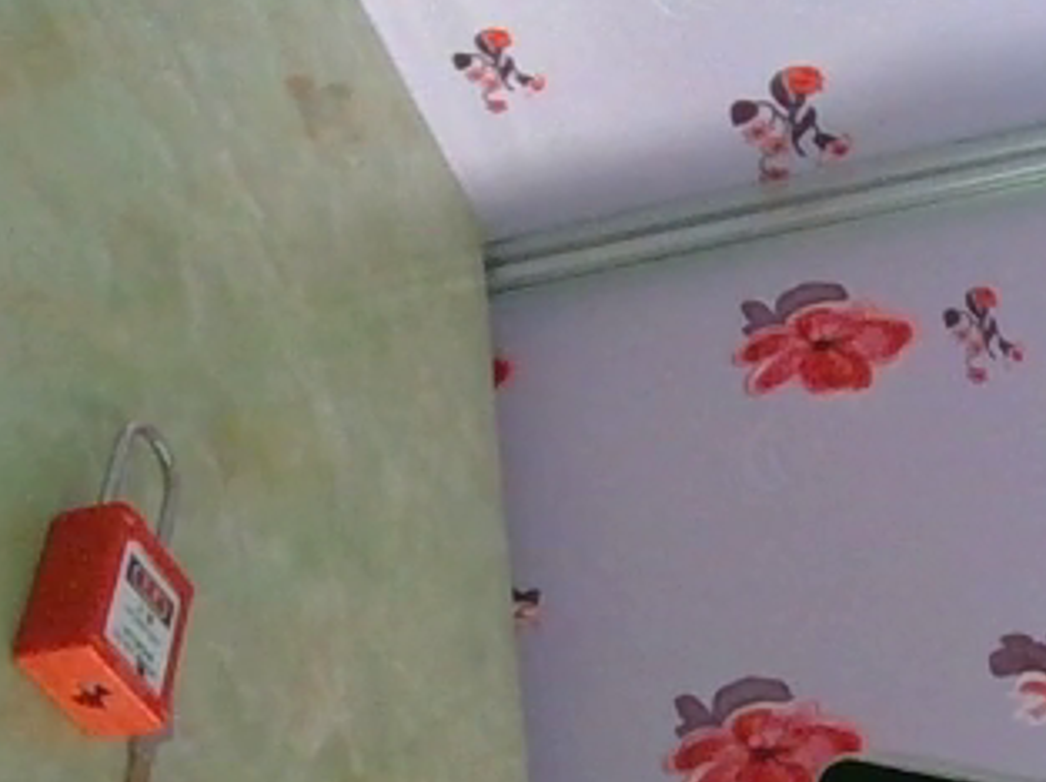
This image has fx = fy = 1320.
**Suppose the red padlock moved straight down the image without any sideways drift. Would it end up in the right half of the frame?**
no

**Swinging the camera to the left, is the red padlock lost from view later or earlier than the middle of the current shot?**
later

